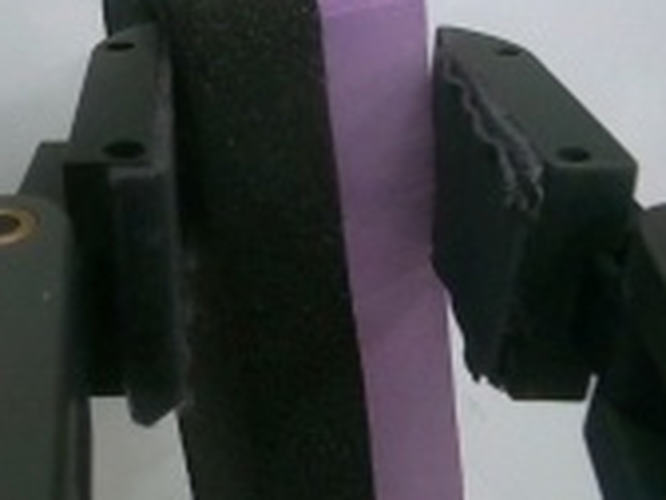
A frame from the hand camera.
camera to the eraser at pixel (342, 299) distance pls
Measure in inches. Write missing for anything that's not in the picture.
~4.5 inches
